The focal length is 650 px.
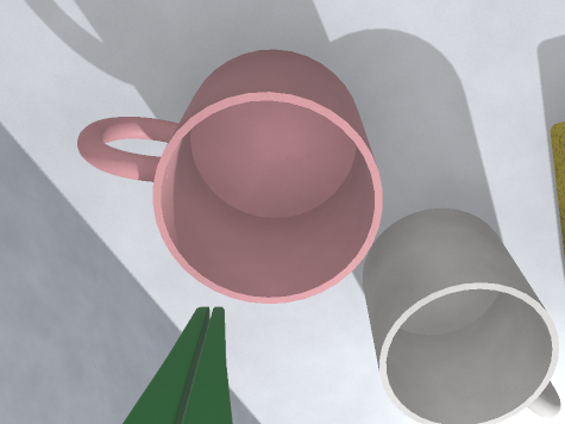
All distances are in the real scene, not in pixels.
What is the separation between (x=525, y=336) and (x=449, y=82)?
0.417ft

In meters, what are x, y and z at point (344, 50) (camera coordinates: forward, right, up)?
(0.303, 0.029, 0.074)

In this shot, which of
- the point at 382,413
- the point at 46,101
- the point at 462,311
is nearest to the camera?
the point at 46,101

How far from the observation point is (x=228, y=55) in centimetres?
30.5

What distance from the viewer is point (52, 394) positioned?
660 millimetres

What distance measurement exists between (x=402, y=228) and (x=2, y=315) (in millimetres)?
482

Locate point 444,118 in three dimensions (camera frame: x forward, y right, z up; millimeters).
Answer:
(315, 78, 45)

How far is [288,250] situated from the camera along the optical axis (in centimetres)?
29.8

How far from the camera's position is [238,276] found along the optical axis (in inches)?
10.76

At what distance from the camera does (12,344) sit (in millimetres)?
649

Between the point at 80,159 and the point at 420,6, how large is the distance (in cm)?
17.7

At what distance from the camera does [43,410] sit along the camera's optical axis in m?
0.64

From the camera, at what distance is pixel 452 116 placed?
31.4cm

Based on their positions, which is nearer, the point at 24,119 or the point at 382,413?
the point at 24,119

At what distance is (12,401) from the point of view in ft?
2.00

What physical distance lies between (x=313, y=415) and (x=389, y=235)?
0.13 metres

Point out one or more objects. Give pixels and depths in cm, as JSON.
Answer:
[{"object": "mug", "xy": [257, 178], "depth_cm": 32.5}]
